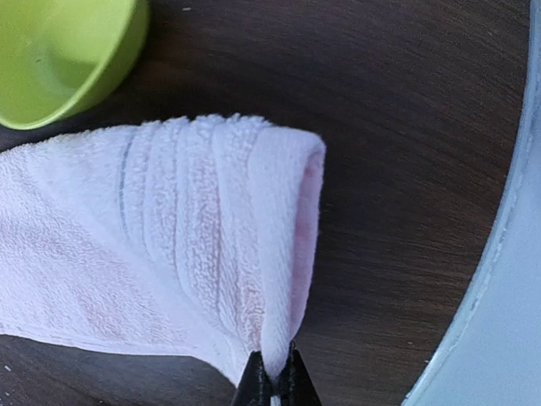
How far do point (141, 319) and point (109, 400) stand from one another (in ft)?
0.374

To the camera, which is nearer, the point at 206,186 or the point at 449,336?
the point at 206,186

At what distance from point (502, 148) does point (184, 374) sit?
26.5cm

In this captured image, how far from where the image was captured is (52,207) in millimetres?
165

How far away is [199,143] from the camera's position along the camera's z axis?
0.480ft

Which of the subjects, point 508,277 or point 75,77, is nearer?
point 75,77

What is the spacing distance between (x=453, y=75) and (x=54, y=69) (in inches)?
9.57

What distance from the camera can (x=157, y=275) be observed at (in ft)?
0.540

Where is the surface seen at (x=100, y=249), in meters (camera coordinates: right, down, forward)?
(-0.109, 0.030, 0.171)

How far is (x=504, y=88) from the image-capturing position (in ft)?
0.473

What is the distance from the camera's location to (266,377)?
7.7 centimetres

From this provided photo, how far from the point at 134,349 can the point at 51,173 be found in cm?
13.2

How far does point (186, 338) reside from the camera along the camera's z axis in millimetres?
176

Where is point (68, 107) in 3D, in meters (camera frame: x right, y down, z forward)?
(-0.088, -0.041, 0.106)

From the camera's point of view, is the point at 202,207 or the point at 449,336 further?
the point at 449,336

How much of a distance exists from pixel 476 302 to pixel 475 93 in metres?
0.141

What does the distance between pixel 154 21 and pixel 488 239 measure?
0.820ft

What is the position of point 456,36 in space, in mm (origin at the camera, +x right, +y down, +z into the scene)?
(114, -102, 141)

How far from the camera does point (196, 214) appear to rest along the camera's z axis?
0.486ft

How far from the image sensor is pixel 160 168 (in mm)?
150

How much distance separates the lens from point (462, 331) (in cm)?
17.6
